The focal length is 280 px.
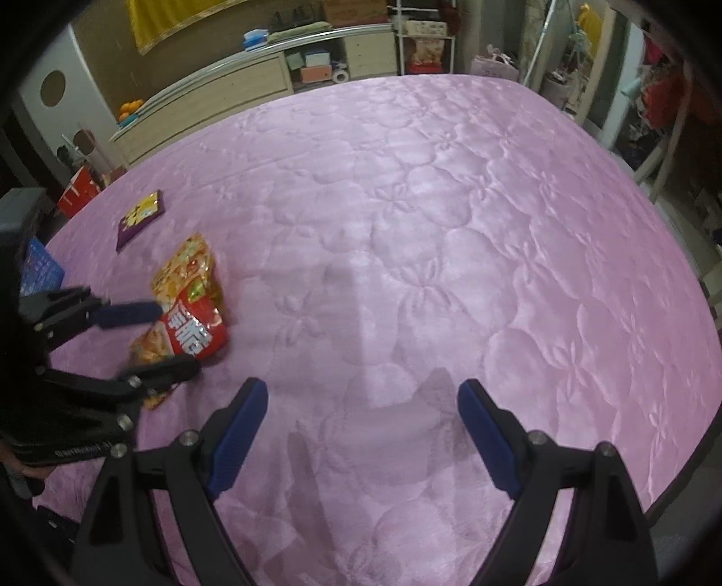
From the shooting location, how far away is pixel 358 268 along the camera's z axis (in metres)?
0.167

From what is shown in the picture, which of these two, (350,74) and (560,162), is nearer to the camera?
(560,162)

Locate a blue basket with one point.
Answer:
[39, 266]

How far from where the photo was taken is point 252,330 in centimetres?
15.5

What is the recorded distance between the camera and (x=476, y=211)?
7.07 inches

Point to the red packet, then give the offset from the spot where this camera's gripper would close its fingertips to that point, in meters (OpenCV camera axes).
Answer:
(199, 334), offset (-0.104, -0.019, 0.022)

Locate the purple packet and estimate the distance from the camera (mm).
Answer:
(140, 219), 218 mm

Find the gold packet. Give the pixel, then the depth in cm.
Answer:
(187, 266), 18.0 cm

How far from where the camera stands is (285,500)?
112mm

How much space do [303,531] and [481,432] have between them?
0.102 metres

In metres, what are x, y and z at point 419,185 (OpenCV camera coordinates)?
(0.044, -0.092, 0.194)

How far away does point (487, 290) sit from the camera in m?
0.153

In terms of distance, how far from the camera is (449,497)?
0.107m

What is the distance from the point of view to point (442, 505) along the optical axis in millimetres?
106

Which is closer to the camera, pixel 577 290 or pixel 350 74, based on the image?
pixel 577 290

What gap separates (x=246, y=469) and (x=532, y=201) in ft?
0.888

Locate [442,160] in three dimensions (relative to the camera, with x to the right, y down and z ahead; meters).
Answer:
(0.069, -0.125, 0.207)

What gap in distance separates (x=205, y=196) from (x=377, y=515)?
0.951ft

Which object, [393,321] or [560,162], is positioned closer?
[393,321]

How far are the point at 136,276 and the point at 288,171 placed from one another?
0.172 metres

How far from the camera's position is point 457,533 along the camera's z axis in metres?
0.097
